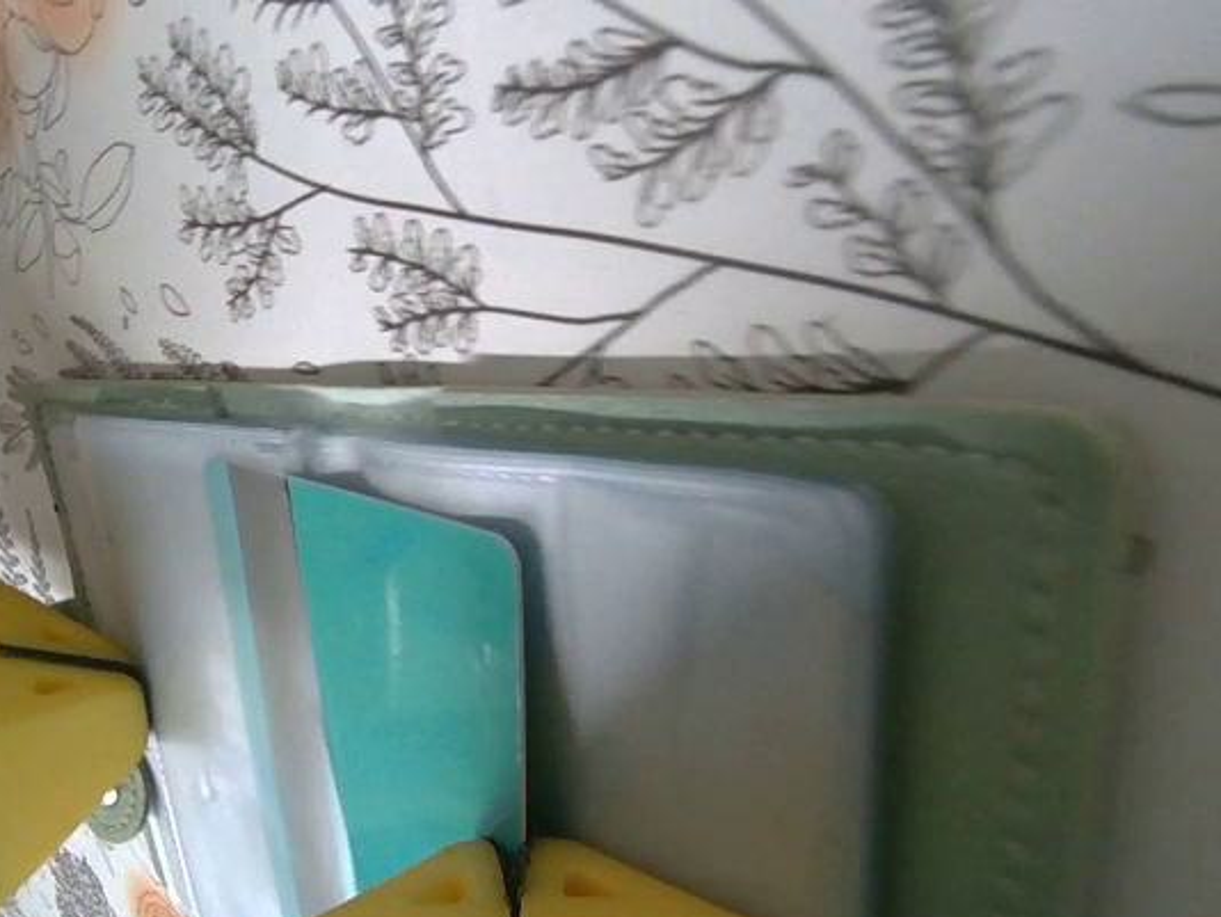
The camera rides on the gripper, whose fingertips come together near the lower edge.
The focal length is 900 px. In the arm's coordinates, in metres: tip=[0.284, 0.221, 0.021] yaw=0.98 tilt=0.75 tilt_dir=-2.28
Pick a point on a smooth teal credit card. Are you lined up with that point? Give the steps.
Smooth teal credit card: pixel (428, 689)
Spot straight below the gripper: (575, 838)
Offset right in the image ≈ -0.013 m
Offset up in the image ≈ 0.019 m
Image right, in the arm's axes = (cos(yaw), sin(yaw)) = (cos(0.98), sin(0.98)) = (0.557, 0.830)
Image up, in the arm's axes = (-sin(yaw), cos(yaw)) = (-0.830, 0.557)
Move = offset right × image right + offset up × image up = -0.013 × (0.557, 0.830) + 0.019 × (-0.830, 0.557) = (-0.023, 0.000) m
Target = tip + move = (0.284, 0.221) + (-0.023, 0.000) = (0.261, 0.221) m
Distance to move = √((-0.023)² + 0.000²) = 0.023 m
Lined up (within 0.02 m)? 0.023 ≥ 0.02, so no
